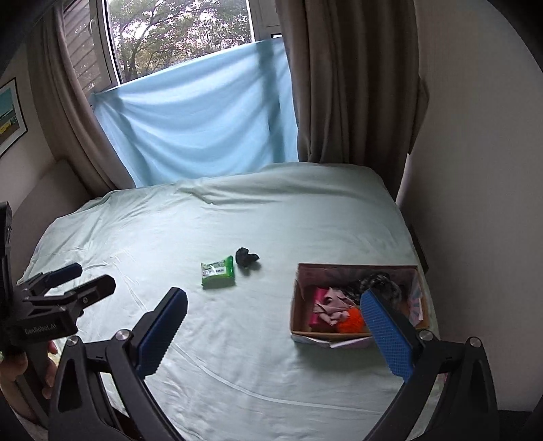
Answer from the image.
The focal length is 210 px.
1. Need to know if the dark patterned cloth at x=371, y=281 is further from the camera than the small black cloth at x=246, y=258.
No.
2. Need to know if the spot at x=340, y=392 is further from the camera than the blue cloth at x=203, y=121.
No.
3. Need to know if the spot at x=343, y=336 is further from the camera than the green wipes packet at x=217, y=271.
No.
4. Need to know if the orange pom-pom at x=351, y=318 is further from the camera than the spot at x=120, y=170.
No.
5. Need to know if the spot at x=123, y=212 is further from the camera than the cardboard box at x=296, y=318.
Yes.
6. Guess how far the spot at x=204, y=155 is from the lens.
Its depth is about 43.7 inches.
